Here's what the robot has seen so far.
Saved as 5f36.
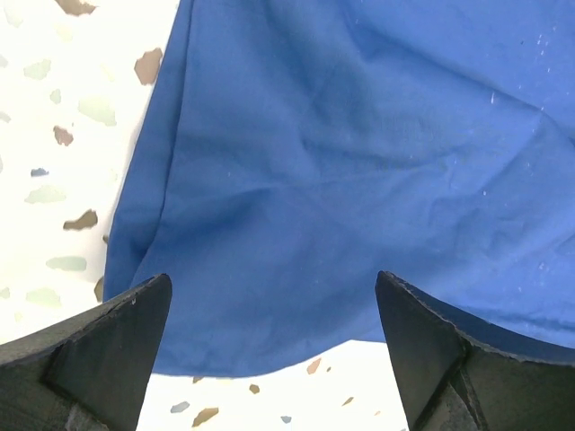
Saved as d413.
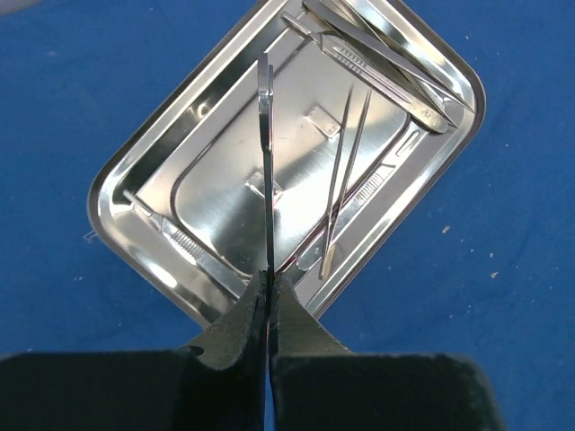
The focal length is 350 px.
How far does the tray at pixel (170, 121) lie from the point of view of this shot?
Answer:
0.227 meters
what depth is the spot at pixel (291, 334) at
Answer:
0.083 meters
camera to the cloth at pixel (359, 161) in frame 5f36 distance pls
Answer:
0.251 meters
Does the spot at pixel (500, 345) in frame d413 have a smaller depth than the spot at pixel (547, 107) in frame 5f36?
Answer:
Yes
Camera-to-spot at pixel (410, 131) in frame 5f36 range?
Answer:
0.255 meters
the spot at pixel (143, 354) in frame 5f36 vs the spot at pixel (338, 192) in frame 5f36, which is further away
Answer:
The spot at pixel (338, 192) in frame 5f36
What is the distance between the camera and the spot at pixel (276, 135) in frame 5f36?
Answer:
0.224 meters
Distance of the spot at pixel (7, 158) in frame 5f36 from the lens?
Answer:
0.180 meters
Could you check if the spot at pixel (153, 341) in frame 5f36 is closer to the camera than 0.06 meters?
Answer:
No
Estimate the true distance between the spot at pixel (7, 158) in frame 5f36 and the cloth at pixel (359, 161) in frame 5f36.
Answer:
0.209 meters
